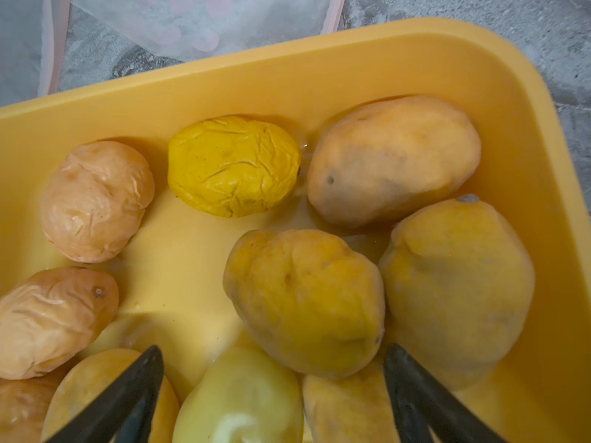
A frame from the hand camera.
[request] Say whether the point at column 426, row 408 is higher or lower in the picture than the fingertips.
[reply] The point at column 426, row 408 is lower in the picture.
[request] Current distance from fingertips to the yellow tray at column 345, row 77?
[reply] Distance is 13.5 cm.
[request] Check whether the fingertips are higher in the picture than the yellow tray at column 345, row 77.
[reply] No.
